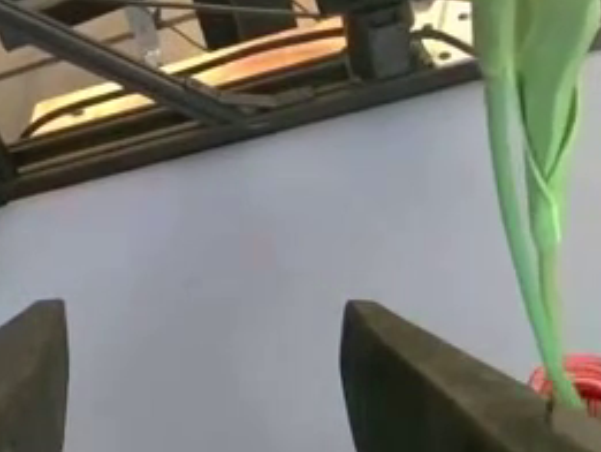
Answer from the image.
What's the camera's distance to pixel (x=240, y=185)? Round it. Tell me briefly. The distance from the camera to pixel (x=240, y=185) is 60cm.
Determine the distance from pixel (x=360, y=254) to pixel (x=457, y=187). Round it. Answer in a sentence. The actual distance between pixel (x=360, y=254) and pixel (x=457, y=187) is close to 9cm.
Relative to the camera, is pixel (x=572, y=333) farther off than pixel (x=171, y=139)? no
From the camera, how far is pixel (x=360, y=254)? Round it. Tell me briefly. The distance between the lens and pixel (x=360, y=254) is 52cm.
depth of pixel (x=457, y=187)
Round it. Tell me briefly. The image puts pixel (x=457, y=187) at a depth of 55cm.
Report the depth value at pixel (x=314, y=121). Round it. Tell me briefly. From the lens, pixel (x=314, y=121) is about 65cm away.
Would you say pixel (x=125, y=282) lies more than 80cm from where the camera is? no
